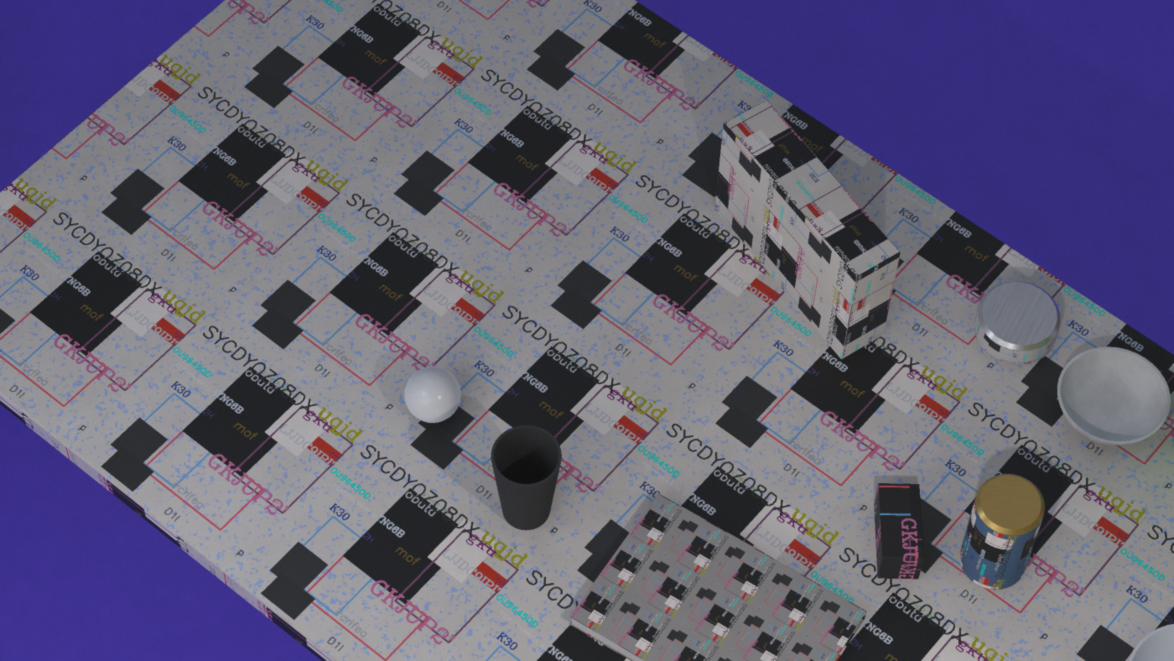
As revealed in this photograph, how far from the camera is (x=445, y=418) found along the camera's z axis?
9.159 ft

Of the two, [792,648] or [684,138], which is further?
[684,138]

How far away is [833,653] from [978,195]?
1.201 meters

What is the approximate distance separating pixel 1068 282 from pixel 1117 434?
85.7 centimetres

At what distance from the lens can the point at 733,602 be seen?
2.691 metres

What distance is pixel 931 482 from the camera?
2.786m

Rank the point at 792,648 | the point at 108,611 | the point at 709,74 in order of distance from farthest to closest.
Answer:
1. the point at 108,611
2. the point at 709,74
3. the point at 792,648

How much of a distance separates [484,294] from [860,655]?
554 millimetres

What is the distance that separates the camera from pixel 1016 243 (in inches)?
144.94

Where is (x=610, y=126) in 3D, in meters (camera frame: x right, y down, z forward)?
(0.026, -0.222, 3.015)

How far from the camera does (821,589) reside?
270.0 centimetres

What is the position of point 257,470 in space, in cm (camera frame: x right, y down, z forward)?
(-33.0, 14.0, 277.9)

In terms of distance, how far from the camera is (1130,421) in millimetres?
2824

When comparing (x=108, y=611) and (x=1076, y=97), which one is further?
(x=1076, y=97)

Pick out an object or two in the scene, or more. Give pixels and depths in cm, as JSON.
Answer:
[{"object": "can", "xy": [1001, 531], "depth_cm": 262.3}, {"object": "bowl", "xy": [1114, 396], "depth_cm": 283.9}]

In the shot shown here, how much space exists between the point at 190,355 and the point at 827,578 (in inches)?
27.14

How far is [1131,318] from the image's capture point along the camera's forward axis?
142.60 inches

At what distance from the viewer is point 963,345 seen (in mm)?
2874
